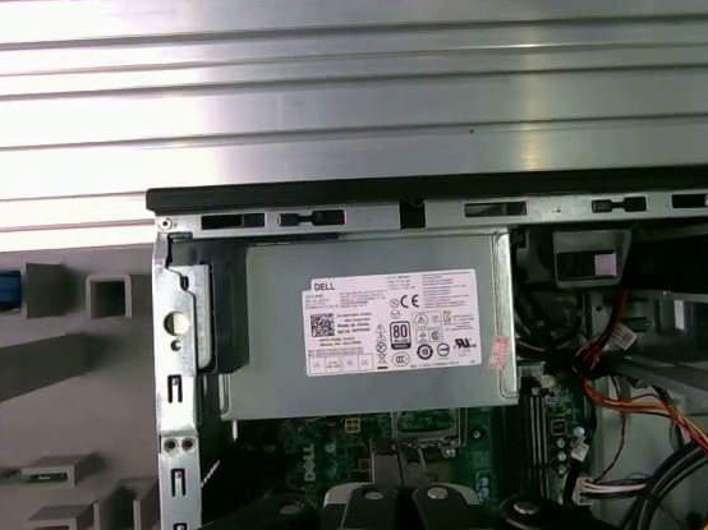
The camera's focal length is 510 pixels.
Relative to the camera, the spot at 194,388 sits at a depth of 20.8 cm.
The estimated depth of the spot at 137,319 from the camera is 37.7 cm.
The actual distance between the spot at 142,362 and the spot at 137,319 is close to 3.1 cm.
